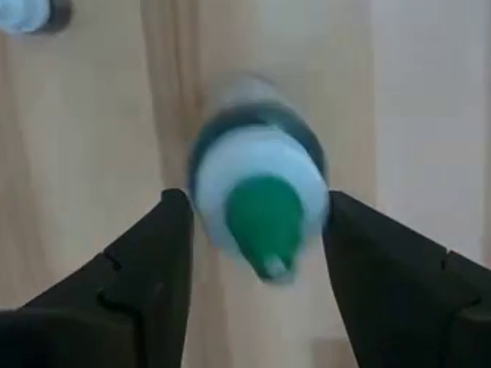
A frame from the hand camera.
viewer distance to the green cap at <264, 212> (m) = 0.090
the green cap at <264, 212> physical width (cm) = 1.4
